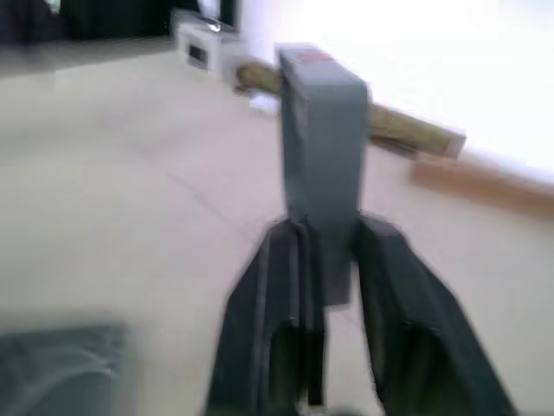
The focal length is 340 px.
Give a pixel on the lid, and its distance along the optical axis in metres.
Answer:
[320,131], 0.077 metres

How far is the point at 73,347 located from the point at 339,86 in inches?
9.14

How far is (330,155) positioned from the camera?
0.261 feet

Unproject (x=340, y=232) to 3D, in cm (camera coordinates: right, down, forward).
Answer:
(1.6, 0.7, 8.9)

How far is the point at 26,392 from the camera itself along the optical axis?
19.6 centimetres

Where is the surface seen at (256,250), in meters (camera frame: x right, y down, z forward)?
(-0.005, 0.010, 0.080)

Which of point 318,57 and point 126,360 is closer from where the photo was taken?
point 318,57

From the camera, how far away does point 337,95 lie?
0.074m

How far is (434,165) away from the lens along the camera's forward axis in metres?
0.417

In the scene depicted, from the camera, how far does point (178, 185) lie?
14.22 inches

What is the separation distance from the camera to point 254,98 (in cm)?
54.7

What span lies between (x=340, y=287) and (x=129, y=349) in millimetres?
178

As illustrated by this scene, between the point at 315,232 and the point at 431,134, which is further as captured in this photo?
the point at 431,134

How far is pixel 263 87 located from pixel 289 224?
53.5 centimetres

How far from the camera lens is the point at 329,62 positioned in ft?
0.312

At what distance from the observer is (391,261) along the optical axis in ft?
0.230

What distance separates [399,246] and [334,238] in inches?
0.74

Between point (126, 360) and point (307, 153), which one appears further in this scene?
point (126, 360)
